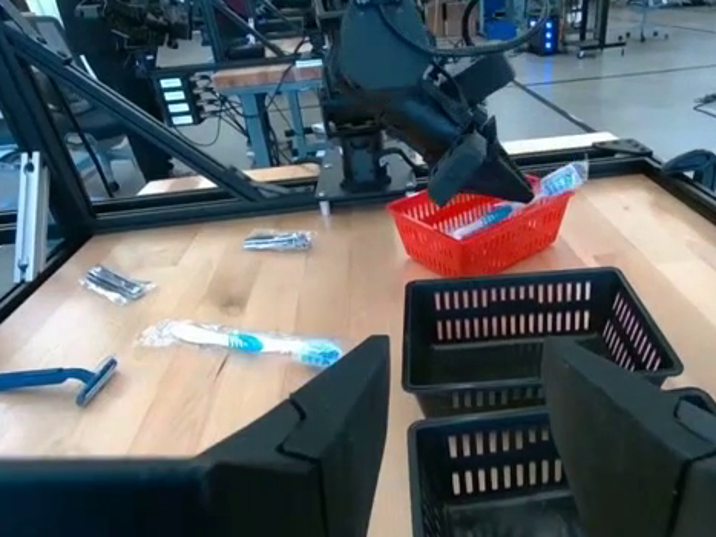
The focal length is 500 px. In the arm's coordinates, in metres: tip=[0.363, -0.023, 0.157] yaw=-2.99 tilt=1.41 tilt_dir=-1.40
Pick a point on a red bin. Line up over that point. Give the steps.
Red bin: pixel (483, 238)
Where the gripper would land: below the image
Error right in the image ≈ 0.028 m
Error up in the image ≈ 0.310 m
Image right, in the arm's axes = (cos(yaw), sin(yaw)) = (cos(-2.99), sin(-2.99)) = (-0.989, -0.151)
Image up, in the arm's axes = (-sin(yaw), cos(yaw)) = (0.151, -0.989)
Move = error right × image right + error up × image up = 0.028 × (-0.989, -0.151) + 0.310 × (0.151, -0.989) = (0.019, -0.311) m
New position = tip + move = (0.363, -0.023) + (0.019, -0.311) = (0.382, -0.334) m
Length of the move = √(0.019² + (-0.311)²) = 0.312 m
Already lined up (within 0.02 m)? 0.312 ≥ 0.02, so no
